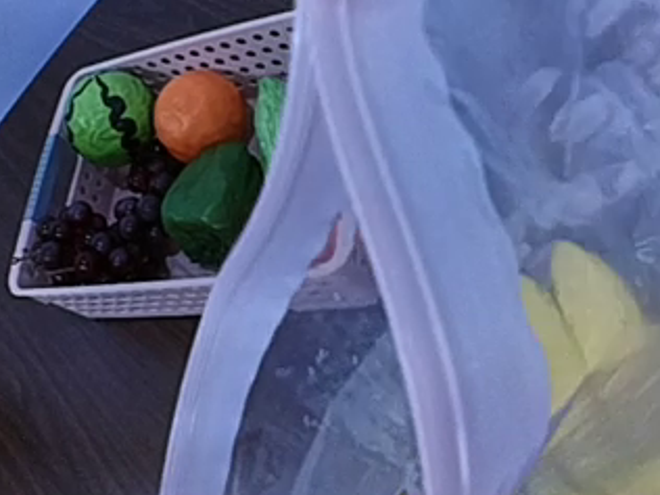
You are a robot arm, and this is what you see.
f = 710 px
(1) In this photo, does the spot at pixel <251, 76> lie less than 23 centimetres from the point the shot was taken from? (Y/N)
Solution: N
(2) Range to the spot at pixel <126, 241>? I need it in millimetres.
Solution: 531 millimetres.
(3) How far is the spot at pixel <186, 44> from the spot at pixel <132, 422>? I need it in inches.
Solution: Somewhere around 11.7 inches.
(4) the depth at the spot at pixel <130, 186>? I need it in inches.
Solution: About 22.2 inches from the camera.
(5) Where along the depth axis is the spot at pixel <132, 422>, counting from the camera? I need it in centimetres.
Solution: The spot at pixel <132, 422> sits about 52.5 centimetres away.
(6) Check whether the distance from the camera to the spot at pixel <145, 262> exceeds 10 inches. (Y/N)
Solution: Y
